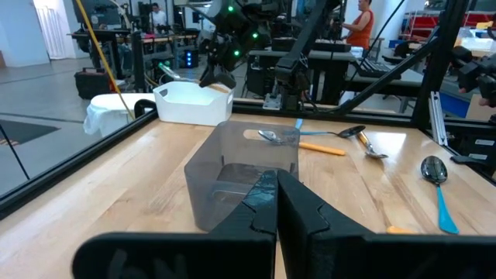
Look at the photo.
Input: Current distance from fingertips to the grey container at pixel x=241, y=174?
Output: 33.5 cm
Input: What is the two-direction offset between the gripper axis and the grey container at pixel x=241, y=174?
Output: left: 2.6 cm; down: 14.9 cm
